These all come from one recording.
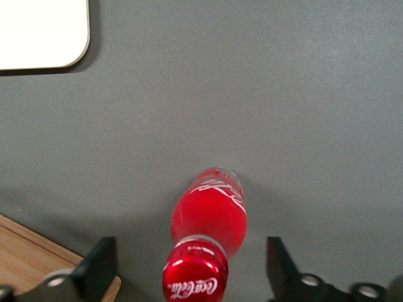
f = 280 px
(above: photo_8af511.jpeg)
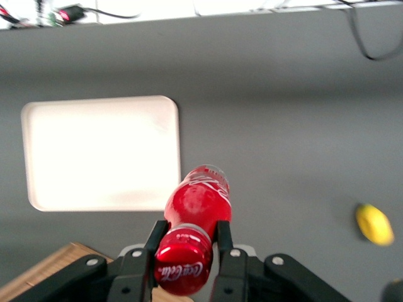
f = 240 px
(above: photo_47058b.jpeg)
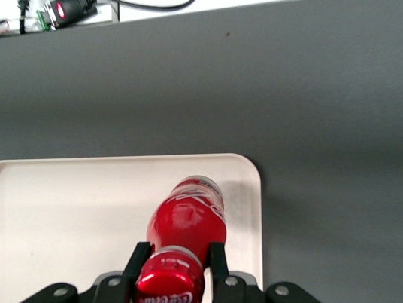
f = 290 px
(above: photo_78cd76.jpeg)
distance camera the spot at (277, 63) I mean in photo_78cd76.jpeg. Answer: 33.9 centimeters.
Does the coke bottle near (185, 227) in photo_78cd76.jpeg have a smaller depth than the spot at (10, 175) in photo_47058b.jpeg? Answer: Yes.
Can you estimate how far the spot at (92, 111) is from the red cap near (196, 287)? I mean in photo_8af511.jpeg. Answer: 23.6 centimeters.
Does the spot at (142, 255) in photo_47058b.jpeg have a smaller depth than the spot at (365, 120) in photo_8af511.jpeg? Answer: Yes.
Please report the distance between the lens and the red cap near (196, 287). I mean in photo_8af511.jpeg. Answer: 12.2 centimeters.
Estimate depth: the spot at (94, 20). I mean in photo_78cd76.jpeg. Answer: 39.2 centimeters.
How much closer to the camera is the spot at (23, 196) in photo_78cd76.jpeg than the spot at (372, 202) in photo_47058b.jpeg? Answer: 17.1 centimeters.
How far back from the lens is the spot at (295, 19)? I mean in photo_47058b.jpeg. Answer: 53.4 centimeters.
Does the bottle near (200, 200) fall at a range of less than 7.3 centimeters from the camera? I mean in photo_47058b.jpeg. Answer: No.
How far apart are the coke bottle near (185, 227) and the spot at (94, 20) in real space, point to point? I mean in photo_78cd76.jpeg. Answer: 35.1 centimeters.
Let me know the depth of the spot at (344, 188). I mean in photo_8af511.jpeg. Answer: 28.7 centimeters.
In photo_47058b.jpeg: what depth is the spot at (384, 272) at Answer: 56.3 centimeters.
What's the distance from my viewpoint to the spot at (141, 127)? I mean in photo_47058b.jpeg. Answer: 56.9 centimeters.
